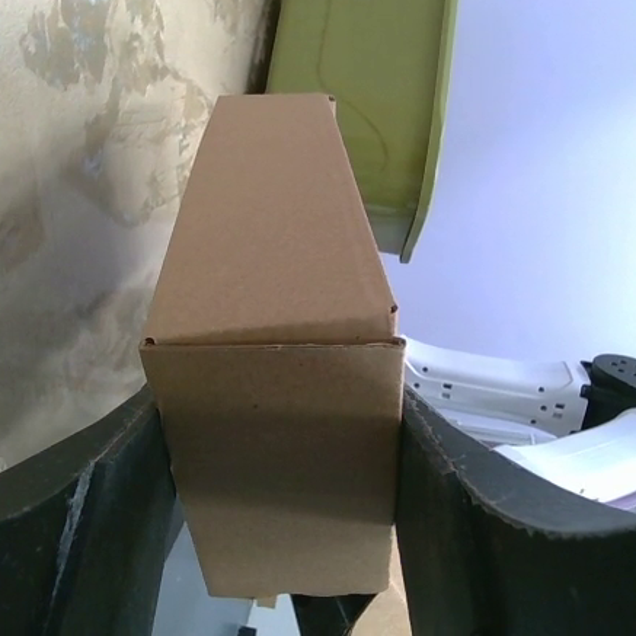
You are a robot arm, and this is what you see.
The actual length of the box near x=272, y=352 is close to 17.1 centimeters.
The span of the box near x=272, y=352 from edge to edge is 5.0 centimeters.
